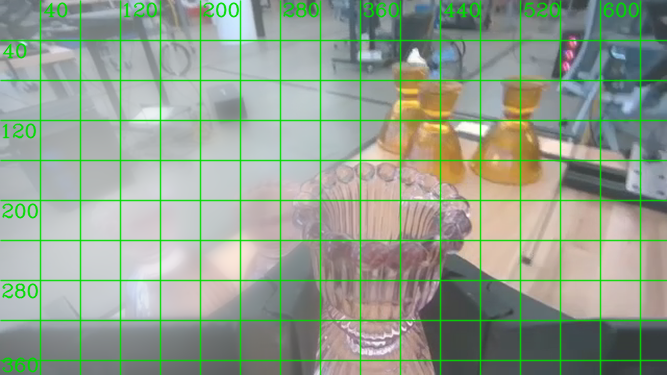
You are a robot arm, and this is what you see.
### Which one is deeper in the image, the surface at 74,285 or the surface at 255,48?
surface at 255,48

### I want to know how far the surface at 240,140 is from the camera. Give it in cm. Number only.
281

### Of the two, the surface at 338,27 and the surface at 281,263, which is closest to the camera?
surface at 281,263

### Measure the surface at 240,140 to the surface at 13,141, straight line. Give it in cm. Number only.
139

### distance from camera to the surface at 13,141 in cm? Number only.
186

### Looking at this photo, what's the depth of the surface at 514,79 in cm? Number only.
31

